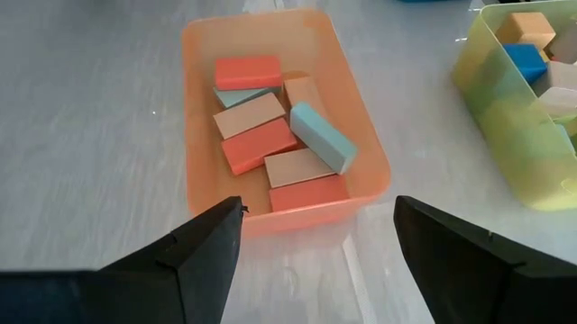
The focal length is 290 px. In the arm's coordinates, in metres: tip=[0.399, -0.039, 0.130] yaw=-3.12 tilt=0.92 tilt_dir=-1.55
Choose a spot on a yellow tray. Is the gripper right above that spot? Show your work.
Yellow tray: pixel (535, 158)
Where the gripper would land: (301, 277)
Offset right in the image: about 0.180 m
Offset up in the image: about 0.079 m
Image right, in the arm's axes = (cos(yaw), sin(yaw)) = (cos(-3.12), sin(-3.12)) = (-1.000, -0.022)
Image up, in the arm's axes = (-sin(yaw), cos(yaw)) = (0.022, -1.000)
Move = offset right * image right + offset up * image up = 0.180 * (-1.000, -0.022) + 0.079 * (0.022, -1.000) = (-0.178, -0.083) m
Target = tip + move = (0.399, -0.039) + (-0.178, -0.083) = (0.221, -0.122) m
Distance to move = sqrt((-0.178)^2 + (-0.083)^2) = 0.196 m
Lined up (within 0.02 m)? 0.196 >= 0.02, so no
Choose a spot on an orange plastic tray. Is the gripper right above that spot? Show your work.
Orange plastic tray: pixel (291, 34)
Where the gripper would land: (301, 277)
Offset right in the image: about -0.008 m
Offset up in the image: about 0.203 m
Image right, in the arm's axes = (cos(yaw), sin(yaw)) = (cos(-3.12), sin(-3.12)) = (-1.000, -0.022)
Image up, in the arm's axes = (-sin(yaw), cos(yaw)) = (0.022, -1.000)
Move = offset right * image right + offset up * image up = -0.008 * (-1.000, -0.022) + 0.203 * (0.022, -1.000) = (0.012, -0.203) m
Target = tip + move = (0.399, -0.039) + (0.012, -0.203) = (0.411, -0.242) m
Distance to move = sqrt(0.012^2 + (-0.203)^2) = 0.203 m
Lined up (within 0.02 m)? 0.203 >= 0.02, so no
